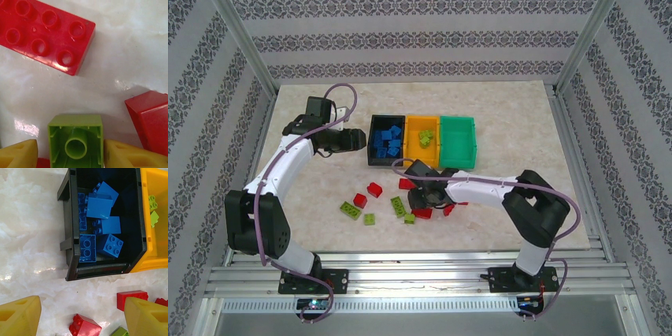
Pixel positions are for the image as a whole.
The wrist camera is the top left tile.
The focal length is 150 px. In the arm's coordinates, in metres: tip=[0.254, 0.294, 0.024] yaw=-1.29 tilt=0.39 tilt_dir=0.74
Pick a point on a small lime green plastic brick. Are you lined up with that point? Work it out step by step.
Small lime green plastic brick: pixel (76, 143)
Spot straight below the gripper: (70, 146)
Gap right in the picture ≈ 0.003 m
Gap up in the picture ≈ 0.001 m
Picture right, in the arm's axes = (cos(yaw), sin(yaw)) = (cos(-1.29), sin(-1.29)) = (0.277, -0.961)
Picture up, in the arm's axes = (-sin(yaw), cos(yaw)) = (0.961, 0.277)
Move = gap right * picture right + gap up * picture up = 0.003 * (0.277, -0.961) + 0.001 * (0.961, 0.277) = (0.002, -0.003) m
Target = tip + move = (0.254, 0.294) + (0.002, -0.003) = (0.256, 0.291) m
Length of the move = sqrt(0.002^2 + (-0.003)^2) = 0.004 m
Lined up (within 0.02 m)? 0.004 < 0.02, so yes
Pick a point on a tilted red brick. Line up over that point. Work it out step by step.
Tilted red brick: pixel (159, 120)
Spot straight below the gripper: (70, 146)
Gap right in the picture ≈ 0.046 m
Gap up in the picture ≈ 0.023 m
Picture right, in the arm's axes = (cos(yaw), sin(yaw)) = (cos(-1.29), sin(-1.29)) = (0.277, -0.961)
Picture up, in the arm's axes = (-sin(yaw), cos(yaw)) = (0.961, 0.277)
Move = gap right * picture right + gap up * picture up = 0.046 * (0.277, -0.961) + 0.023 * (0.961, 0.277) = (0.035, -0.038) m
Target = tip + move = (0.254, 0.294) + (0.035, -0.038) = (0.289, 0.256) m
Length of the move = sqrt(0.035^2 + (-0.038)^2) = 0.052 m
Lined up already (within 0.02 m)? 0.052 >= 0.02, so no
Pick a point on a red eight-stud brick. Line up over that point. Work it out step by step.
Red eight-stud brick: pixel (37, 35)
Spot straight below the gripper: (70, 146)
Gap right in the picture ≈ -0.018 m
Gap up in the picture ≈ 0.068 m
Picture right, in the arm's axes = (cos(yaw), sin(yaw)) = (cos(-1.29), sin(-1.29)) = (0.277, -0.961)
Picture up, in the arm's axes = (-sin(yaw), cos(yaw)) = (0.961, 0.277)
Move = gap right * picture right + gap up * picture up = -0.018 * (0.277, -0.961) + 0.068 * (0.961, 0.277) = (0.060, 0.036) m
Target = tip + move = (0.254, 0.294) + (0.060, 0.036) = (0.314, 0.330) m
Length of the move = sqrt(0.060^2 + 0.036^2) = 0.070 m
Lined up already (within 0.02 m)? 0.070 >= 0.02, so no
